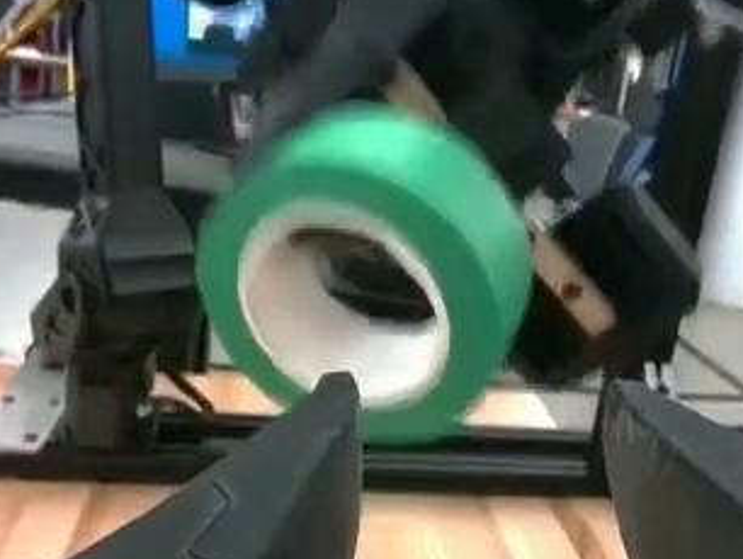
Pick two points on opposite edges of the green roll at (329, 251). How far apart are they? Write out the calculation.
Actual size ≈ 6.0 cm
Opposite edges: (217, 207), (516, 325)
Size in pixels = √((516 − 217)² + (325 − 207)²) = 321 px
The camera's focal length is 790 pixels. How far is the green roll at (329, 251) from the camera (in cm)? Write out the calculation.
Distance = focal length × actual size / size in pixels = 790 × 6.0 / 321 = 14.8 cm
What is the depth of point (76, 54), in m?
0.465
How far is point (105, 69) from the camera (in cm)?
45.5
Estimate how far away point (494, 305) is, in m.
0.138
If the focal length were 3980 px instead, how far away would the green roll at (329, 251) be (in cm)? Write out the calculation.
Distance = focal length × actual size / size in pixels = 3980 × 6.0 / 321 = 74.4 cm
